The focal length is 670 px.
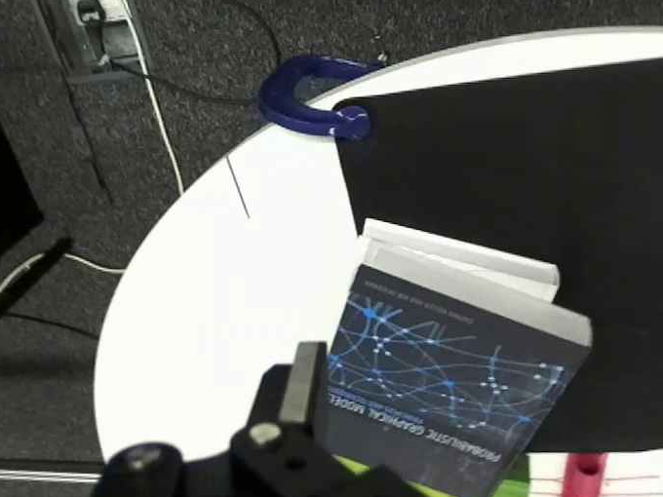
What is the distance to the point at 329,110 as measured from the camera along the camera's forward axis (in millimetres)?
571

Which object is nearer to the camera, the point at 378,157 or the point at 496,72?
the point at 496,72

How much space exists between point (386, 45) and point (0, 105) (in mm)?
857

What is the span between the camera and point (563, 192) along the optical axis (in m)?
0.571

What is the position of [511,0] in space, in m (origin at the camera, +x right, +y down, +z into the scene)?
(0.318, -0.436, 1.181)

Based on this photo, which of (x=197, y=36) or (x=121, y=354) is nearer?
(x=121, y=354)

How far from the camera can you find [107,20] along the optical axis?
1372mm

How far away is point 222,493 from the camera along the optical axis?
0.109 metres

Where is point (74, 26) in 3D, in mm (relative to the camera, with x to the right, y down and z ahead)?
(-519, -449, 1424)

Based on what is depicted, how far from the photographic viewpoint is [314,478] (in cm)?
10.1

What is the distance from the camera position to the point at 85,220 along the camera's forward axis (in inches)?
64.06

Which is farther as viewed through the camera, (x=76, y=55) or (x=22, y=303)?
(x=22, y=303)

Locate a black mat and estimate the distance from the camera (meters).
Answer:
(591, 168), 0.554 meters

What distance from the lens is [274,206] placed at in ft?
2.114

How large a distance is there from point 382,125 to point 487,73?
0.319 ft

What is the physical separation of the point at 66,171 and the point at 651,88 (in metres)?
1.352

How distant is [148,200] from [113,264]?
220 millimetres

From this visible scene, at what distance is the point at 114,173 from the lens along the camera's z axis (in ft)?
5.067
